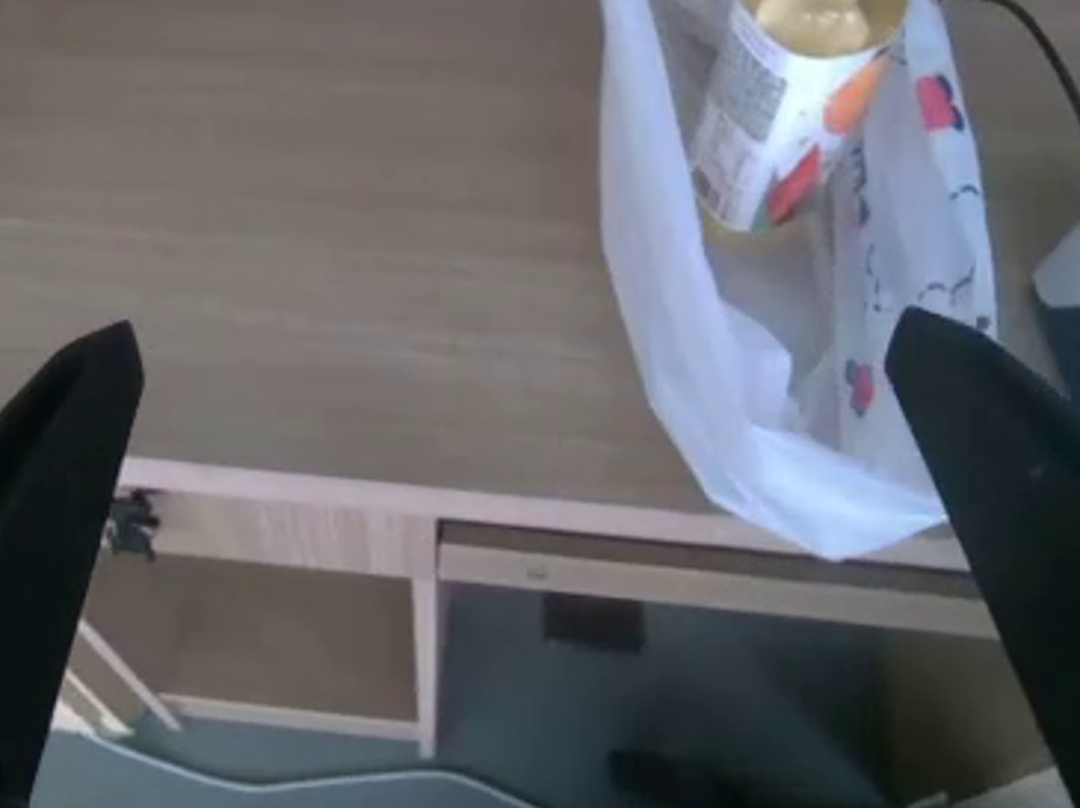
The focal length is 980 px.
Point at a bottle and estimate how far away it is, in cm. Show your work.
Position in the image: (818, 13)
Opposite edges: (730, 23), (876, 80)
Size in pixels = sqrt((876 - 730)^2 + (80 - 23)^2) = 157 px
Physical size: about 6.7 cm
Depth = focal length * physical size / size in pixels = 980 * 6.7 / 157 = 41.8 cm
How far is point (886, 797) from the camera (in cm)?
102.8
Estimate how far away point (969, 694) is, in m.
0.899
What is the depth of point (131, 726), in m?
1.064
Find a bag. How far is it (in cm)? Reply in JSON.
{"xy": [898, 264], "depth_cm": 41.2}
